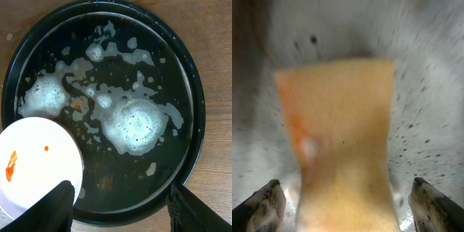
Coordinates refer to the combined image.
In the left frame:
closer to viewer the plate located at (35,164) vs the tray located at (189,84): The tray.
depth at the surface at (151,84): 12.3 inches.
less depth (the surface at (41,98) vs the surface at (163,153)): The surface at (163,153).
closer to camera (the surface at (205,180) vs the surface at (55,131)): The surface at (205,180).
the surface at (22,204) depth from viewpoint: 15.4 inches.
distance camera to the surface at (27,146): 15.5 inches.
